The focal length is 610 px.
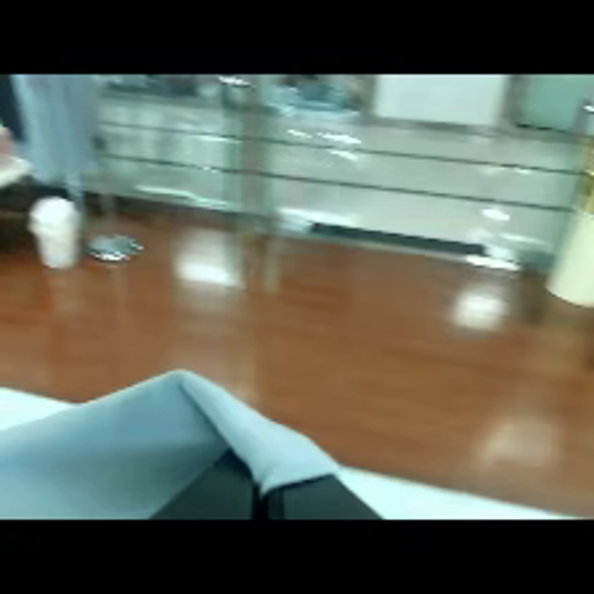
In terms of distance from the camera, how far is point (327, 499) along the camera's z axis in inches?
5.51
